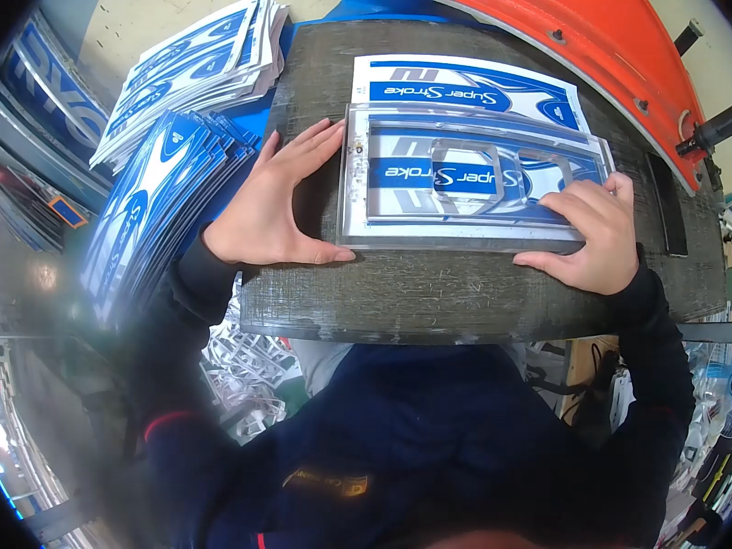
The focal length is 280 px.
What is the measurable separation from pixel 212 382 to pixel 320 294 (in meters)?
1.499

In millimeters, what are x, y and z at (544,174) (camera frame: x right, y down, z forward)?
(194, -109, 247)

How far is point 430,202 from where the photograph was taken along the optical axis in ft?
0.809

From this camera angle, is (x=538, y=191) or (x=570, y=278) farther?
(x=538, y=191)

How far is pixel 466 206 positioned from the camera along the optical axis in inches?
9.56

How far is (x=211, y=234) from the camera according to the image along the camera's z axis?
21.8 cm

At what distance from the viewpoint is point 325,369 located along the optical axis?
1.810 feet

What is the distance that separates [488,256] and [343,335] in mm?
153

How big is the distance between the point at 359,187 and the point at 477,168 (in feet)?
0.396

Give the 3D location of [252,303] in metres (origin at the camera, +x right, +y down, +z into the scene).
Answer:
(-0.109, 0.028, 0.255)

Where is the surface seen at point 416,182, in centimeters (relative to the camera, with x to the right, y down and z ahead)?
(4.7, -8.5, 25.0)

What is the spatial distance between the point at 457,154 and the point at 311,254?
17.5 centimetres

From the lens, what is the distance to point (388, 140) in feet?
0.828

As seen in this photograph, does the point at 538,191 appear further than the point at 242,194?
Yes

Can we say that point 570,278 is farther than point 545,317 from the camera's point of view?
No

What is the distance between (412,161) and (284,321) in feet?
0.631

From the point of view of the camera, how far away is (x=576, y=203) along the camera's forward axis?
0.593ft

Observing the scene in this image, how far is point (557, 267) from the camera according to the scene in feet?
0.690

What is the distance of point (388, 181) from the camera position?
9.85 inches

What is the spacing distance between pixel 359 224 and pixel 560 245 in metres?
0.193

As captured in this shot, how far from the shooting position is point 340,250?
234mm
